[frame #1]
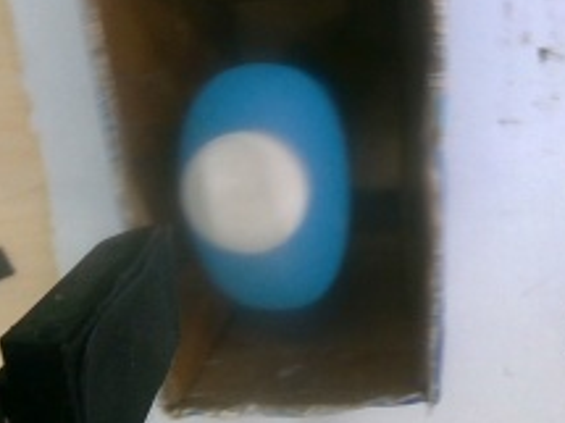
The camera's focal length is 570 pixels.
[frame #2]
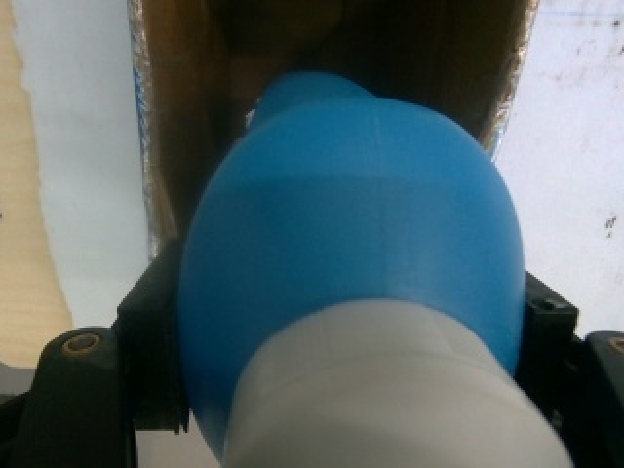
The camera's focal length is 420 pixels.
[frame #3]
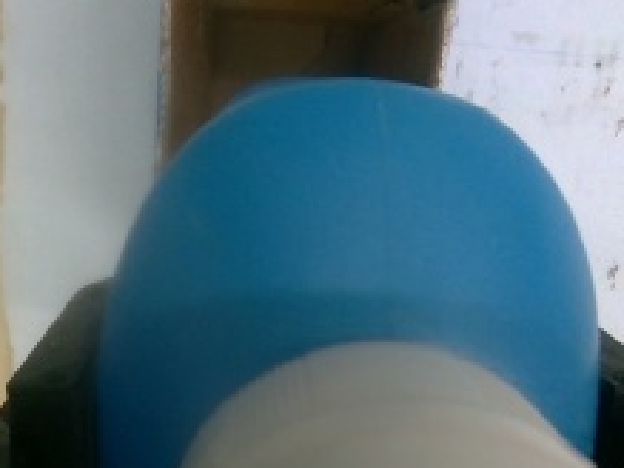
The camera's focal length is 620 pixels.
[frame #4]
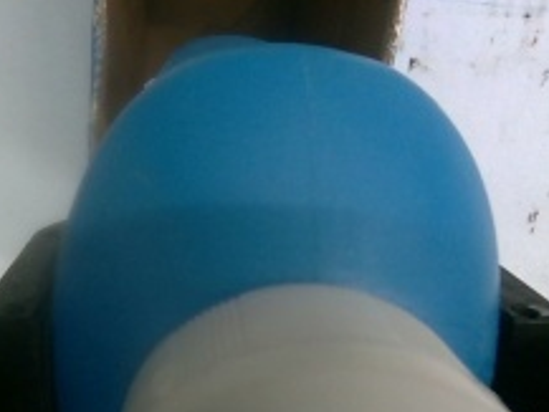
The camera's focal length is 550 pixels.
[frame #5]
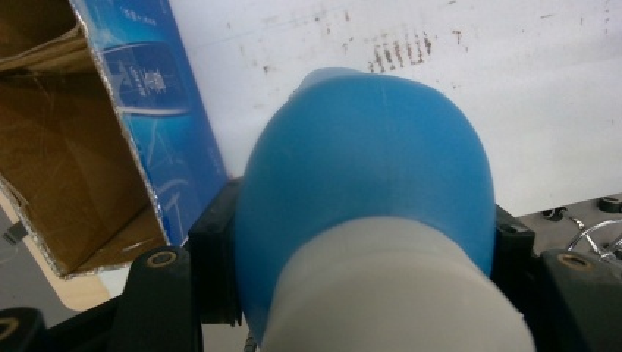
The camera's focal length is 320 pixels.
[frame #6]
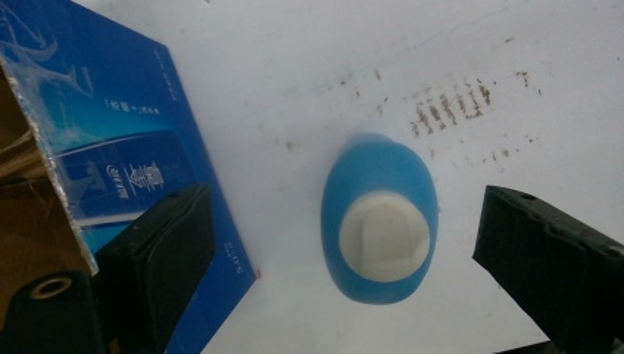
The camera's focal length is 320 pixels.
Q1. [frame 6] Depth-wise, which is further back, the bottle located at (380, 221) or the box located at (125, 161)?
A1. The box.

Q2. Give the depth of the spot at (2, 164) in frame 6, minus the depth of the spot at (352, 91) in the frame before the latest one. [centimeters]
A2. 11.1 cm.

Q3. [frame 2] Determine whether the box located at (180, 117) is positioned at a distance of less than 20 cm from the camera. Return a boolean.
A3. True

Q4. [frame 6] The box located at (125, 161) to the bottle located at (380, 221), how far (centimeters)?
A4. 17.1 cm.

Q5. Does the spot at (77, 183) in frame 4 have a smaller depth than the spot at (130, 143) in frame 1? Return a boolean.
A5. False

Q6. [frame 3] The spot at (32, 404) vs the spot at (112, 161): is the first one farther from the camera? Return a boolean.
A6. False

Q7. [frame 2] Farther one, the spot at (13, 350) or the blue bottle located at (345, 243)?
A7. The spot at (13, 350).

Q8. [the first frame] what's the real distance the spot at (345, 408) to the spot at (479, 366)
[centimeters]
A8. 19.8 cm.

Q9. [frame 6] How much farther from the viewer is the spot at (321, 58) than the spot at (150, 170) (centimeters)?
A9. 7.0 cm.

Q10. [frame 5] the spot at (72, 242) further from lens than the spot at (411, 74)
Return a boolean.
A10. False

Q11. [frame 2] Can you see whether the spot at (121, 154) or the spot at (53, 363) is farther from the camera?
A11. The spot at (121, 154).

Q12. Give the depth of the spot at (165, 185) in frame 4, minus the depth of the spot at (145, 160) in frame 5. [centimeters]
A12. -14.8 cm.

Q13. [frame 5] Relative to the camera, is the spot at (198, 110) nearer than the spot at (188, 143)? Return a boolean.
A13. False

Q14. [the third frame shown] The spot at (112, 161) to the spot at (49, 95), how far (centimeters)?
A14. 5.6 cm.

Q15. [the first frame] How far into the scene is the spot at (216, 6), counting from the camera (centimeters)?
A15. 28.8 cm.

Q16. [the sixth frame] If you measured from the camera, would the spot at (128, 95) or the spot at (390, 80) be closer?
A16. The spot at (128, 95).

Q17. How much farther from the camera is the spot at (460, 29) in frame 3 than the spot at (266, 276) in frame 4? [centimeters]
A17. 33.4 cm.

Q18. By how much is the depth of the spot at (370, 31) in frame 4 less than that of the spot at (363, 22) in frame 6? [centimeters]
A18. 7.2 cm.

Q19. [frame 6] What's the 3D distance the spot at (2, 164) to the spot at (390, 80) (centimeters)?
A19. 28.4 cm.

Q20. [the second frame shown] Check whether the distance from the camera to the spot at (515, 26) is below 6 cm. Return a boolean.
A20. False

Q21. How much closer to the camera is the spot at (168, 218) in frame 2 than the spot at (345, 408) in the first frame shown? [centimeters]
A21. 6.3 cm.

